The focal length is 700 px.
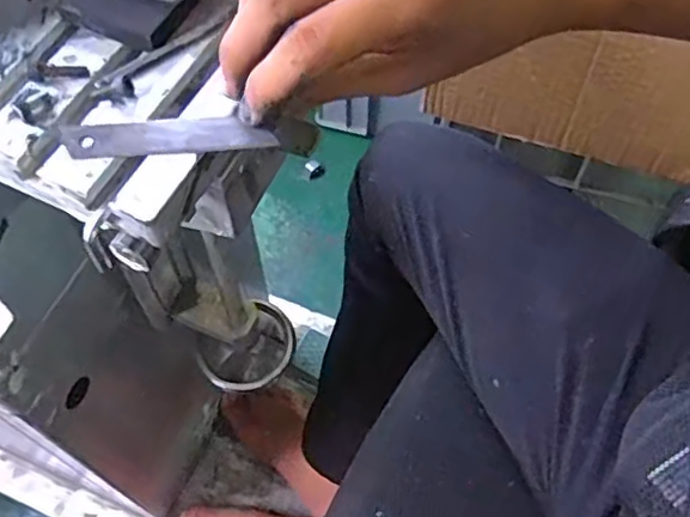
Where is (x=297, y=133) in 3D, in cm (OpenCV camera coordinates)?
(-2.4, -6.3, 35.4)

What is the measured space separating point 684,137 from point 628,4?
269 millimetres

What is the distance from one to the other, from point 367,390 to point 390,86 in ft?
1.83

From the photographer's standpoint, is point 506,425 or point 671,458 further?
point 506,425

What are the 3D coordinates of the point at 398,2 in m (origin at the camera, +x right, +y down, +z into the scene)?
(0.018, -0.087, 0.240)

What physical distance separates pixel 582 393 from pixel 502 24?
1.012ft

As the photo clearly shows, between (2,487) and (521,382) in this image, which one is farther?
(2,487)

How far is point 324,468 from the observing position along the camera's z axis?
0.85 m

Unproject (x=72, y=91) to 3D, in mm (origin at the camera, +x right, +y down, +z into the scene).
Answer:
(-116, -71, 298)

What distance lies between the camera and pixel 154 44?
304 millimetres

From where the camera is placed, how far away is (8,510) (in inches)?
41.84

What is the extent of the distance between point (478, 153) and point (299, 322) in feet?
1.72

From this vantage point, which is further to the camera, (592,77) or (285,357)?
(285,357)

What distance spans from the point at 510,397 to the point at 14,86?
406 mm

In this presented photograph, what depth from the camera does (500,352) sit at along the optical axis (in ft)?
1.81

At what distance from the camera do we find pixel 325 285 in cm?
128.2

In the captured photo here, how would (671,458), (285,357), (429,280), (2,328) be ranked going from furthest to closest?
1. (285,357)
2. (429,280)
3. (2,328)
4. (671,458)

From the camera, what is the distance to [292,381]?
1024 mm

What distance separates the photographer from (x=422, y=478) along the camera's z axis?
0.56m

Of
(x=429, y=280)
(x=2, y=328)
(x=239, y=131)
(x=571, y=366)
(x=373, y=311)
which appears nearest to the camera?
(x=239, y=131)

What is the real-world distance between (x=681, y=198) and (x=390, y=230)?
242 millimetres

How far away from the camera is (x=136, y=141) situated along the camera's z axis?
281mm

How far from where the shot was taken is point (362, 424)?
0.82m
